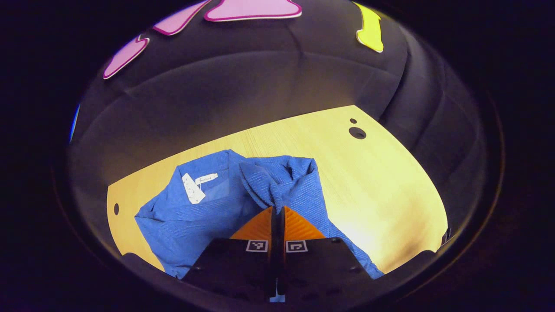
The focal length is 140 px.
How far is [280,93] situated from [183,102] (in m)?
0.20

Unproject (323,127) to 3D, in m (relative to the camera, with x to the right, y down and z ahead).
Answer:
(0.125, -0.101, 0.350)

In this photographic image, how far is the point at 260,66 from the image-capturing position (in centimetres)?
18.9

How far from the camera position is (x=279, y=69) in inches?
8.11

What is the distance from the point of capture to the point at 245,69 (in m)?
0.19

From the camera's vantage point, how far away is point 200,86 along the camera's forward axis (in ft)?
0.60

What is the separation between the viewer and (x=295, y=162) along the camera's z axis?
0.26 m

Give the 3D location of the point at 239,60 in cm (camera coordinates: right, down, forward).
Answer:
(-6.4, -19.0, 16.6)

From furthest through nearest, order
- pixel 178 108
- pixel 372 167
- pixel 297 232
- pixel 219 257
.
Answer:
pixel 372 167 > pixel 178 108 > pixel 297 232 > pixel 219 257

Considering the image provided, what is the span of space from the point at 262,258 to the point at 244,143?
0.30 meters

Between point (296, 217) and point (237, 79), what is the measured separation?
261mm

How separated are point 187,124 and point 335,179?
34.5 cm

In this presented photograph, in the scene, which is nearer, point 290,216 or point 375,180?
point 290,216

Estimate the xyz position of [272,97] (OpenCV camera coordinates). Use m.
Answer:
(-0.009, -0.156, 0.275)

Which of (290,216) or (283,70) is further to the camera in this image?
(283,70)

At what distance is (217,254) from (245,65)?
0.914ft

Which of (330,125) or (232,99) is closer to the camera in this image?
(232,99)

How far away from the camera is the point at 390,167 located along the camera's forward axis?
0.891ft

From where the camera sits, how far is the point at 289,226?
10.5cm

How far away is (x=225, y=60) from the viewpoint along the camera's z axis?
0.16 m

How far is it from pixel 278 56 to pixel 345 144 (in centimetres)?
27.2

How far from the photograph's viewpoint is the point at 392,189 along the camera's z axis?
0.789 ft

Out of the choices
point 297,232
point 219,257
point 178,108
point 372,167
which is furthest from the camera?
point 372,167
